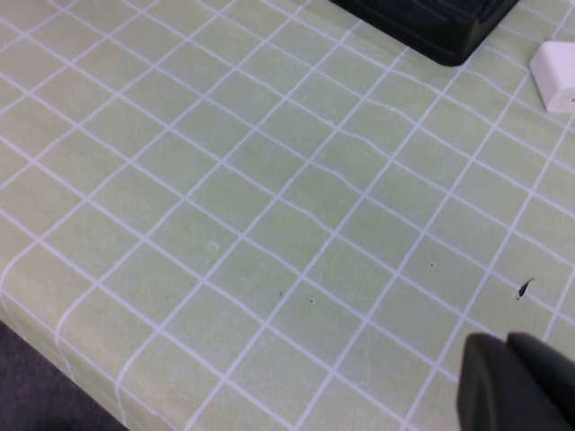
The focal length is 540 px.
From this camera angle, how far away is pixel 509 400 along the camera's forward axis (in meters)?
0.088

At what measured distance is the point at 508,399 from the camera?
0.088 meters

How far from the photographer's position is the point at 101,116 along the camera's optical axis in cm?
40.1

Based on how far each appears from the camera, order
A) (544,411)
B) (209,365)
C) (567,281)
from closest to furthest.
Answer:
1. (544,411)
2. (209,365)
3. (567,281)

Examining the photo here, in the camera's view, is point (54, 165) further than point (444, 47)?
No

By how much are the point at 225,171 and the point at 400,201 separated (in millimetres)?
127

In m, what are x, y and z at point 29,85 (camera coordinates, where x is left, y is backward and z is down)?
(0.190, -0.408, -0.106)

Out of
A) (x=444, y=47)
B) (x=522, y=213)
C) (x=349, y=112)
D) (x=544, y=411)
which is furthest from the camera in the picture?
(x=444, y=47)

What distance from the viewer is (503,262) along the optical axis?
1.226 ft

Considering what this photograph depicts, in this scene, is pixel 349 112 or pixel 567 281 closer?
pixel 567 281

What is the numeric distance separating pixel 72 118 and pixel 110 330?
16.7cm

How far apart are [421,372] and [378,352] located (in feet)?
0.090

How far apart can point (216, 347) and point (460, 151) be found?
0.239 m

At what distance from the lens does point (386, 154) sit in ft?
1.348

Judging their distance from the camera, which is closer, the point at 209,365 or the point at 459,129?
the point at 209,365

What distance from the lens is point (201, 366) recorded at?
31.5cm

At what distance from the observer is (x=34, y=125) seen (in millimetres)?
390

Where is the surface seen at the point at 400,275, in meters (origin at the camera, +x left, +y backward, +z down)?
(-0.075, -0.360, 0.031)

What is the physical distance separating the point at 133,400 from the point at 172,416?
0.083ft

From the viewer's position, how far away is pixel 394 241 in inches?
14.66

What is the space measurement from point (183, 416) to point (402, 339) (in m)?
0.137

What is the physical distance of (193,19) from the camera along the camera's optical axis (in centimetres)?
46.4

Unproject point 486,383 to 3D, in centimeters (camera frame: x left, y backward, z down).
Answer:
(-3.6, -9.9, 2.8)
